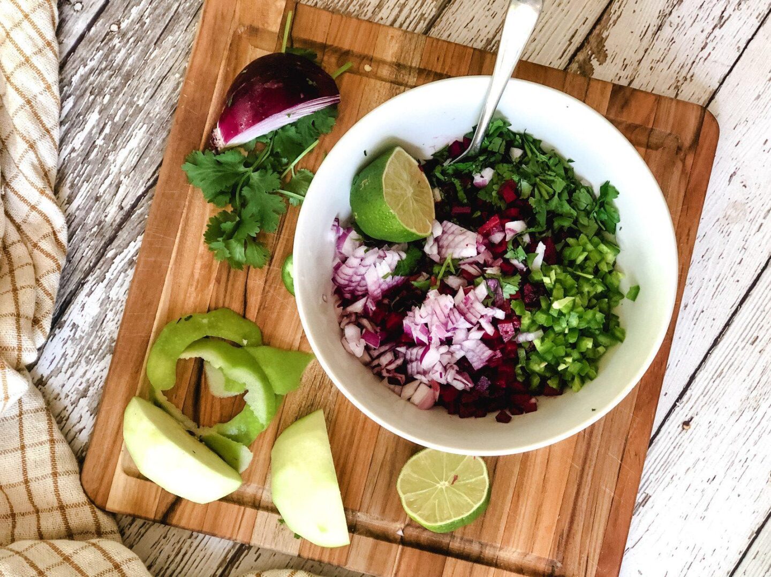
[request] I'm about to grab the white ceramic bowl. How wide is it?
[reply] Maybe 19.5 centimeters.
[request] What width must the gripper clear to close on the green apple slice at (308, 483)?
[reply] I'd say 3.6 centimeters.
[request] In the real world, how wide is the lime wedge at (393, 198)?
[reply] Best guess: 4.7 centimeters.
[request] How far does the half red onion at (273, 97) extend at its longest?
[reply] 7.2 centimeters, roughly.
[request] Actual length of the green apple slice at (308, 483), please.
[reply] About 7.2 centimeters, I think.
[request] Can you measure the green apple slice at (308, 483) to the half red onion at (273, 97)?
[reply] ~21.5 centimeters
